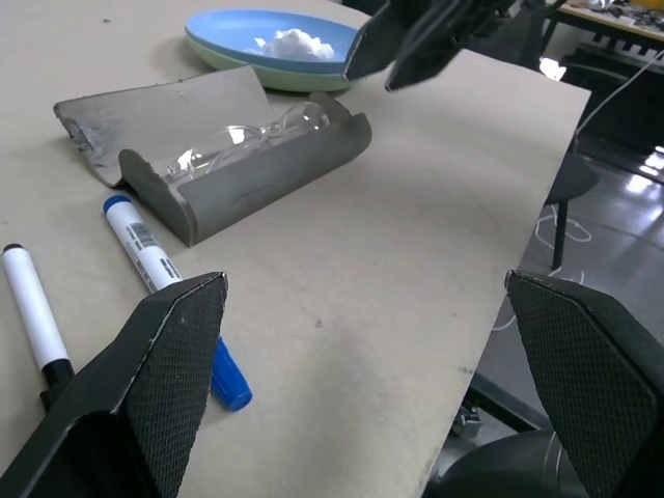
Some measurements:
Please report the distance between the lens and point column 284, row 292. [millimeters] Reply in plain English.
Seen from the camera, point column 284, row 292 lies at a depth of 158 mm.
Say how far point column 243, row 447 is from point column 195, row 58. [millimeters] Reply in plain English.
As the crow flies, point column 243, row 447 to point column 195, row 58 is 321 mm.
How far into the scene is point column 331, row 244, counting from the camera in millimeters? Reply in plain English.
In camera coordinates, point column 331, row 244 has a depth of 185 mm.
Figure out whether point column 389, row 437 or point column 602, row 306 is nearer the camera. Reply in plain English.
Looking at point column 602, row 306 and point column 389, row 437, what sits nearer the lens is point column 602, row 306.
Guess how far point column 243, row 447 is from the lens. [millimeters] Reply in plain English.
Looking through the camera, point column 243, row 447 is about 109 mm away.
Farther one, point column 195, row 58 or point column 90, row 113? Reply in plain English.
Of point column 195, row 58 and point column 90, row 113, the more distant from the viewpoint is point column 195, row 58.
